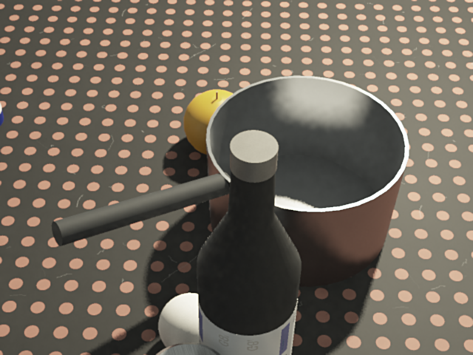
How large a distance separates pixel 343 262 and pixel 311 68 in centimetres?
36.0

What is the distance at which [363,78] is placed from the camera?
102.7 cm

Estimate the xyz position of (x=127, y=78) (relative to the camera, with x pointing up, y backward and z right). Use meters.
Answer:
(0.130, -1.018, -0.143)

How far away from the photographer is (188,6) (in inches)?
45.05

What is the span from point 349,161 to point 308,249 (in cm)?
18.6

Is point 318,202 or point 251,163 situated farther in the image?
point 318,202

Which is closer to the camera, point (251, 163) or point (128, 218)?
point (251, 163)

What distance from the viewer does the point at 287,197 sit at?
86.4 cm

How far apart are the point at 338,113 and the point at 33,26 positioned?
19.32 inches

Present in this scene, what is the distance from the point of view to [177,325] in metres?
0.69

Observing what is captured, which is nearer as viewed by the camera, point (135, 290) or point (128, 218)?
point (128, 218)

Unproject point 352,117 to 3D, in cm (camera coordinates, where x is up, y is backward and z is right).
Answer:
(6.5, -85.0, 12.8)

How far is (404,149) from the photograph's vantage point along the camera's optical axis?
2.512 feet

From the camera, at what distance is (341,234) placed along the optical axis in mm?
728

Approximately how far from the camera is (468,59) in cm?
106.1

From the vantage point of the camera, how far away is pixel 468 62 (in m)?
1.06

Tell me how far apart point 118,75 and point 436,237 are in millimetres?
461

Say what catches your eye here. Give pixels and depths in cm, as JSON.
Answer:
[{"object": "pot", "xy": [313, 171], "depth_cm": 89.4}]
